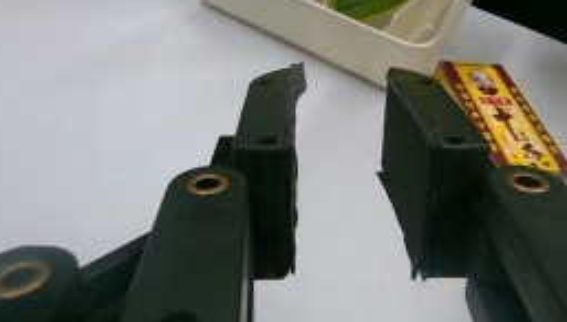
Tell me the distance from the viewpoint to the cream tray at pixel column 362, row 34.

The depth of the cream tray at pixel column 362, row 34 is 35.0 centimetres.

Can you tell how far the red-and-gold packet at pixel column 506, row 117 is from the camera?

From where the picture was taken, the red-and-gold packet at pixel column 506, row 117 is about 34.1 centimetres away.

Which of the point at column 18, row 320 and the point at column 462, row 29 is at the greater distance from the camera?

Out of the point at column 18, row 320 and the point at column 462, row 29, the one further from the camera is the point at column 462, row 29.

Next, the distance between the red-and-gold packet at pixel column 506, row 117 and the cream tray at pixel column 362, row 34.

distance from the red-and-gold packet at pixel column 506, row 117 to the cream tray at pixel column 362, row 34 is roughly 12.2 centimetres

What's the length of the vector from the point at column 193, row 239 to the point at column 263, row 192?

The distance of the point at column 193, row 239 from the point at column 263, row 192 is about 2.0 centimetres.

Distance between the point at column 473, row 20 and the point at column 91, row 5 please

From the point at column 473, row 20 to the point at column 91, row 5 it is 37.6 centimetres.

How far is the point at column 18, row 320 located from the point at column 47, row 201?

A string stretched from the point at column 18, row 320 to the point at column 47, row 201 would measure 23.3 centimetres.

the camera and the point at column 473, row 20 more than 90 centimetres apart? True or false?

false

